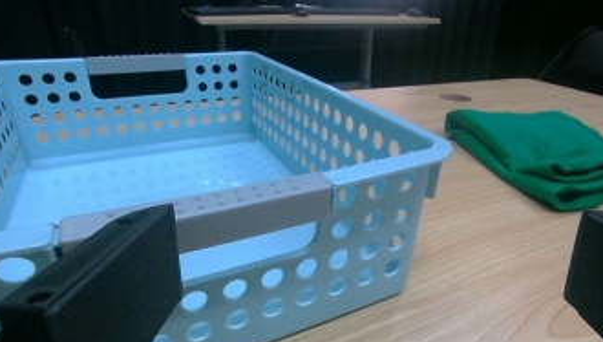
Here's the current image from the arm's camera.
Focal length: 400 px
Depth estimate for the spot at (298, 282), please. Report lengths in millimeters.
165 millimeters.
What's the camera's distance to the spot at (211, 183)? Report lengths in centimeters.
32.2 centimeters.
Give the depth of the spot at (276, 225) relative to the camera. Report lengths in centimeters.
13.2 centimeters.
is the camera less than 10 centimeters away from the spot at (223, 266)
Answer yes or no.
No.
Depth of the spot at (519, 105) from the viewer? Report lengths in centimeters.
55.7 centimeters.
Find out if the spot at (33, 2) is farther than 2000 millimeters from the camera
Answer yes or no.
No.
